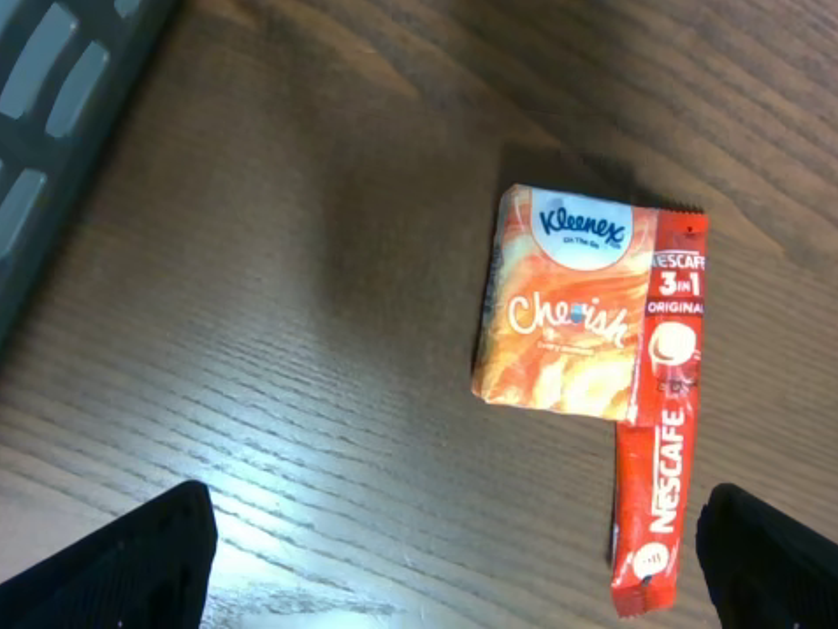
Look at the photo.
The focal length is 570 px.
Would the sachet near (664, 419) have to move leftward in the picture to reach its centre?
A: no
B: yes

B

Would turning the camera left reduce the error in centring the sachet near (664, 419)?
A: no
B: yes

A

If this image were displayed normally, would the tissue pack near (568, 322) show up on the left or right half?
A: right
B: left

A

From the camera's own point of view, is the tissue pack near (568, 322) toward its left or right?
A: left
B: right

B

